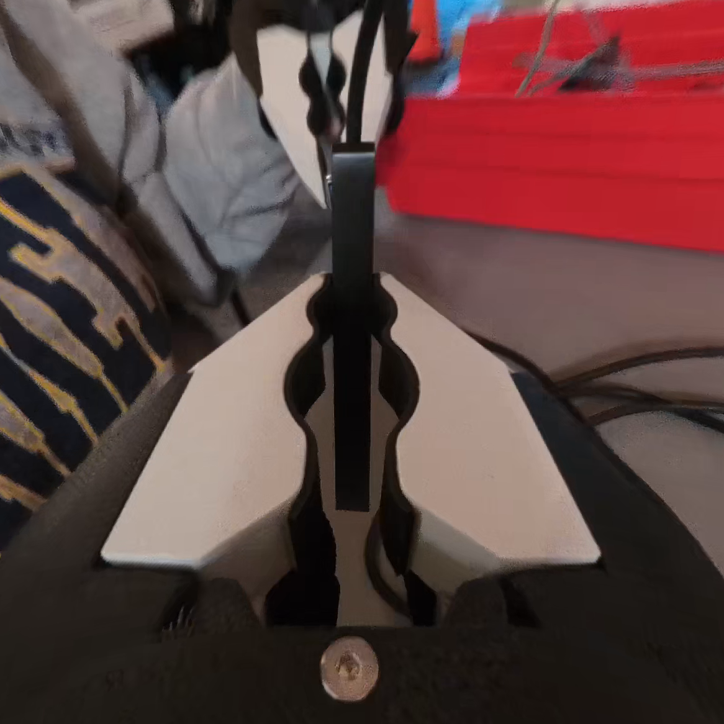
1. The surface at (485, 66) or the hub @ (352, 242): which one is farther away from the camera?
The surface at (485, 66)
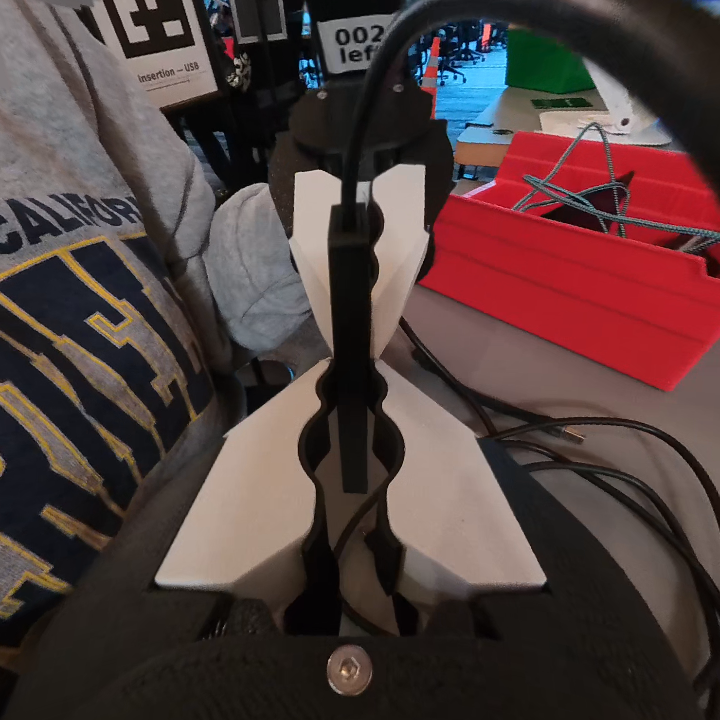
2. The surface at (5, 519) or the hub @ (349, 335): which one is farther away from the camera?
The surface at (5, 519)
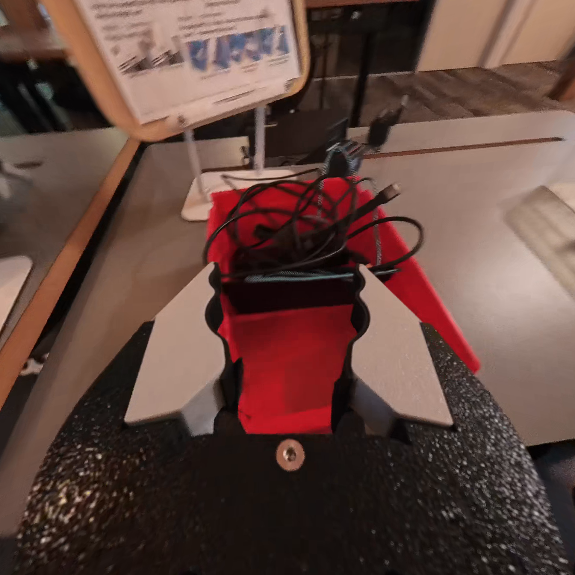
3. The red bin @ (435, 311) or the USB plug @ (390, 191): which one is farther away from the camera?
The USB plug
